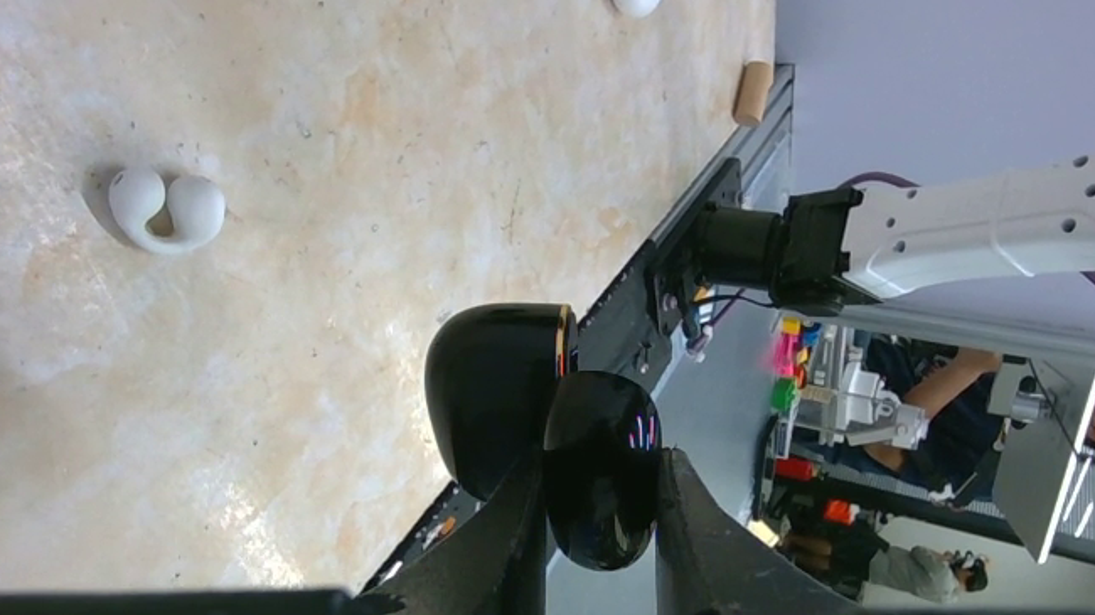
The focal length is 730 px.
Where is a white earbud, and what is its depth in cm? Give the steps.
Location: (194, 201)
Opposite edges: (157, 253), (169, 187)
Span in pixels = sqrt((169 - 157)**2 + (253 - 187)**2) = 67 px
Actual span ~ 1.8 cm
Distance = focal length * actual span / span in pixels = 730 * 1.8 / 67 = 19.6 cm
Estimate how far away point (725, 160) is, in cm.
63.6
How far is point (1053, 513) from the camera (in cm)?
104.5
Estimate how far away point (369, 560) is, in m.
0.310
